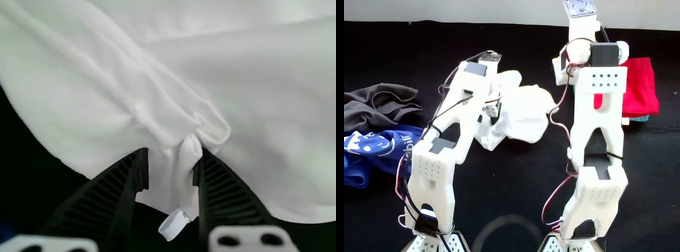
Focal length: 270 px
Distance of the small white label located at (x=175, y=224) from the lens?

0.161 m.

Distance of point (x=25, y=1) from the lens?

0.141 m.

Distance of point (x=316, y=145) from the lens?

0.138 m.

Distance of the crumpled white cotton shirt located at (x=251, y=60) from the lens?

0.126 m.

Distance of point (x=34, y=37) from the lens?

0.146 m.

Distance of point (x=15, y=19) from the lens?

0.144 m.

